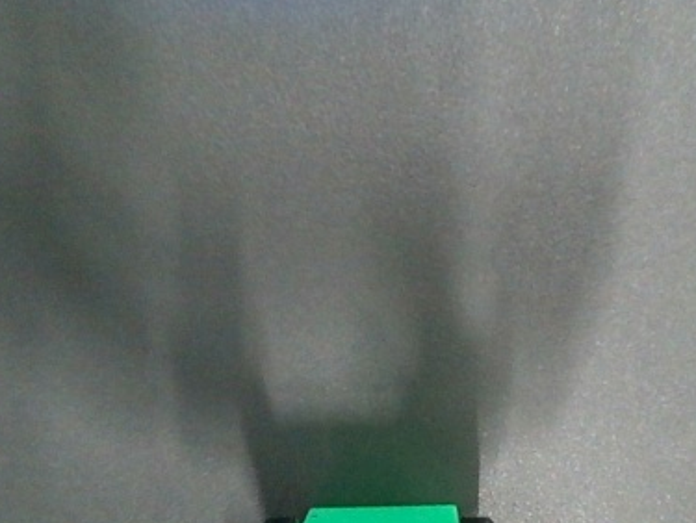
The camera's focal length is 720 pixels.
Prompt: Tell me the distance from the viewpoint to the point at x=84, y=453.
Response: About 16.6 cm

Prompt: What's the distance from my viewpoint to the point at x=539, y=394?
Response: About 15.2 cm

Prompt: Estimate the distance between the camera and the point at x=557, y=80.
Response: About 13.7 cm

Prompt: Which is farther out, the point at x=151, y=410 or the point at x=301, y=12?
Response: The point at x=151, y=410

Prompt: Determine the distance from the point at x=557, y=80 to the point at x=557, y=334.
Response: About 5.2 cm

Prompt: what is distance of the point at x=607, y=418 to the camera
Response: About 15.2 cm

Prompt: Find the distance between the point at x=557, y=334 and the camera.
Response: About 14.9 cm

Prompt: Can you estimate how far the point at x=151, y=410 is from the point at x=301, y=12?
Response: About 9.0 cm

